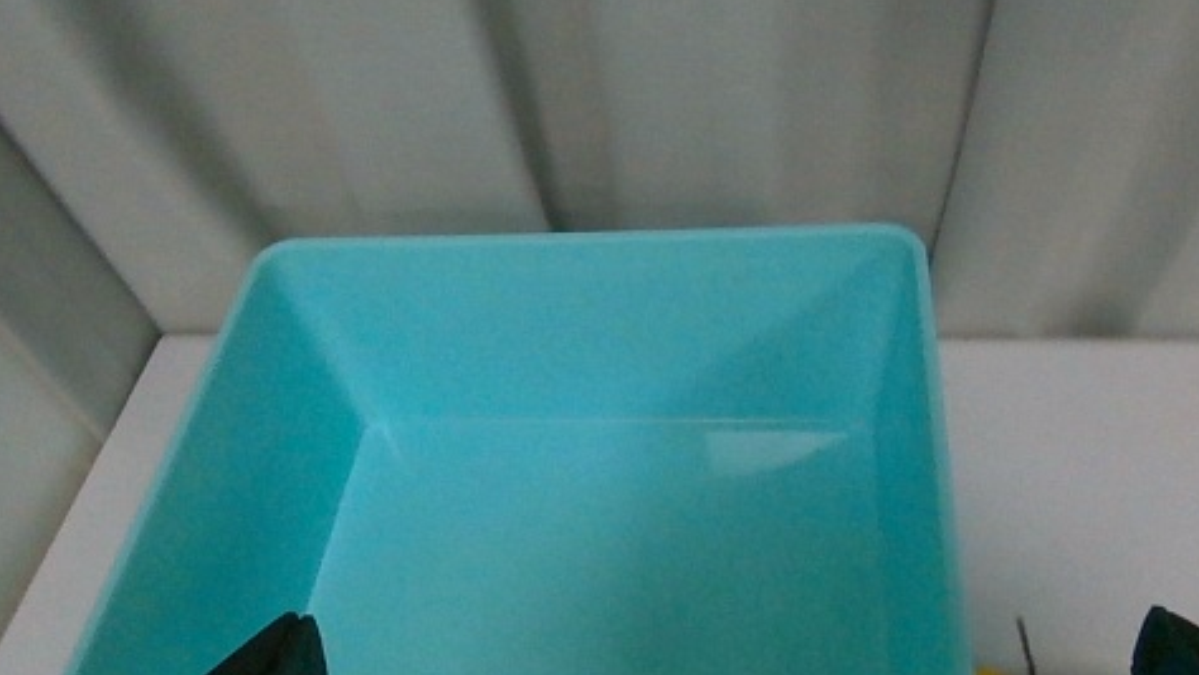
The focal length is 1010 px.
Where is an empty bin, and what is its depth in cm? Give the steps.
Location: (927, 446)
Endpoints: (99, 614), (962, 614)
Apparent span = 962 - 99 = 863 px
Real span ≈ 23.9 cm
Depth = focal length * real span / apparent span = 1010 * 23.9 / 863 = 28.0 cm
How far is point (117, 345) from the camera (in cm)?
47.1
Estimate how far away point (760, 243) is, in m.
0.342
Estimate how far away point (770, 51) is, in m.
0.314
